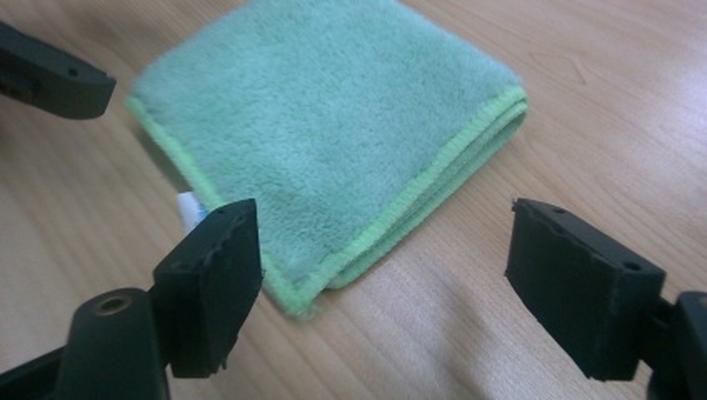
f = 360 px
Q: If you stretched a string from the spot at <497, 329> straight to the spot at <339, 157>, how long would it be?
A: roughly 8.2 centimeters
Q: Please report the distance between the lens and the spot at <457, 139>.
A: I'd estimate 13.4 centimeters.
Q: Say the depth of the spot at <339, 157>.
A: Roughly 13.5 centimeters from the viewpoint.
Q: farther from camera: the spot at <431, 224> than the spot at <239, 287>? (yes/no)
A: Yes.
